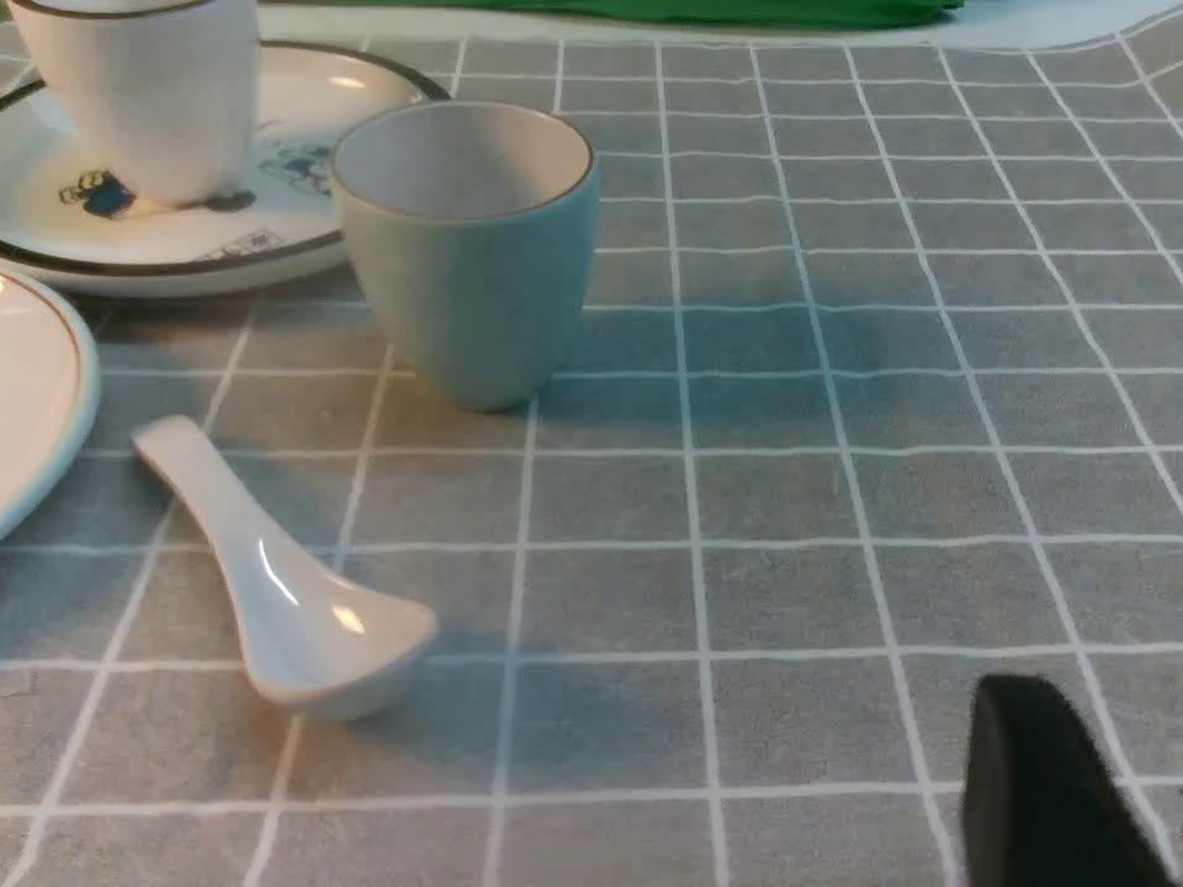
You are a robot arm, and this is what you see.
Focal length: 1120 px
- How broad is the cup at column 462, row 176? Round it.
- Something like 7 cm.
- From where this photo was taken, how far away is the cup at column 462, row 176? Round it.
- That's 34 cm.
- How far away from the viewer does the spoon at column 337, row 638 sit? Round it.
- Around 27 cm.
